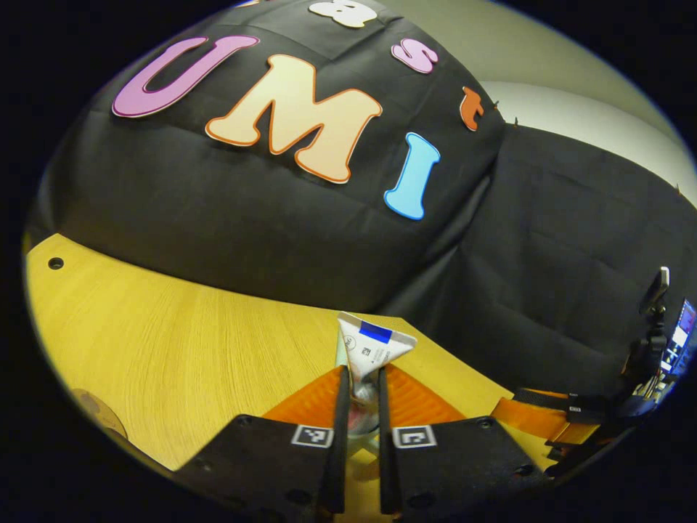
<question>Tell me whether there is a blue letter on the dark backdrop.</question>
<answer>Yes, there is.</answer>
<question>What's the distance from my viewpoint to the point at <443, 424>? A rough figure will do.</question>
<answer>63 mm</answer>
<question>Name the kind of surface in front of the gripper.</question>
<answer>It is a yellowish, wood-grain tabletop.</answer>
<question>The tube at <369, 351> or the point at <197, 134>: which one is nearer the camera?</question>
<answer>The tube at <369, 351></answer>
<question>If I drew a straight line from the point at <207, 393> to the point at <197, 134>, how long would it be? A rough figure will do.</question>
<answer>476 mm</answer>
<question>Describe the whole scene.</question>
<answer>A gripper with orange fingers holds a white, tube-like item with a blue mark above a wood-grain table. Behind the table hangs black fabric decorated with large colorful letters. Another device with black and orange parts is visible at the right.</answer>
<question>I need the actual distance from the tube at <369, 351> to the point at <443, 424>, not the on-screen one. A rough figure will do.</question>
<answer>77 mm</answer>
